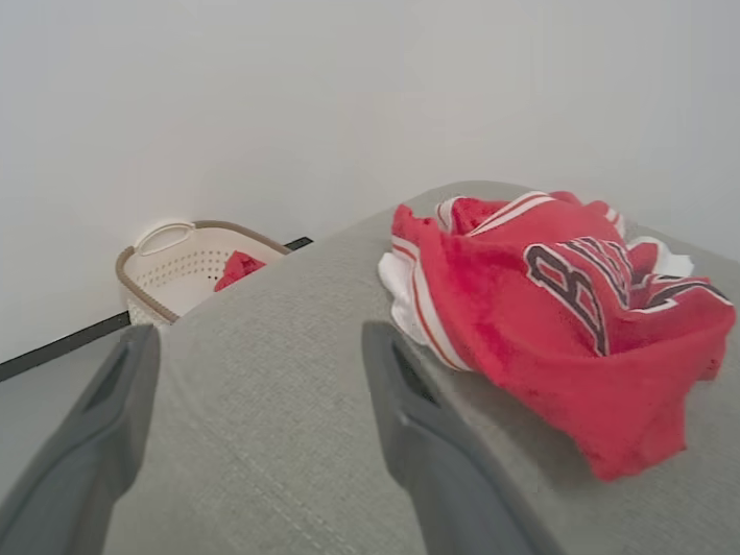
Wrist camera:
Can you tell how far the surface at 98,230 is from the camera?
Somewhere near 653 mm.
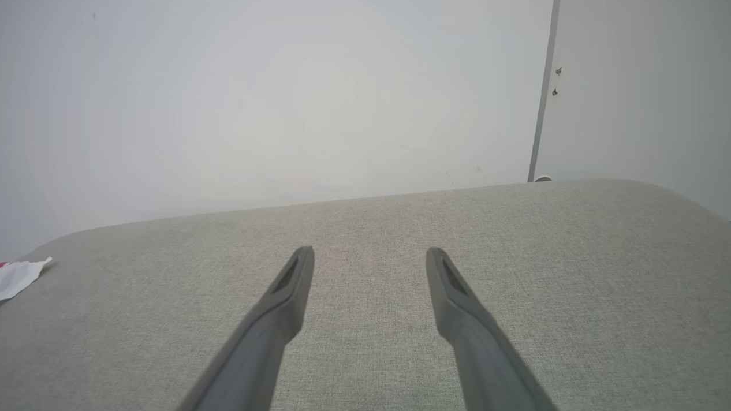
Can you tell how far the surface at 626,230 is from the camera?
Somewhere near 283 mm.
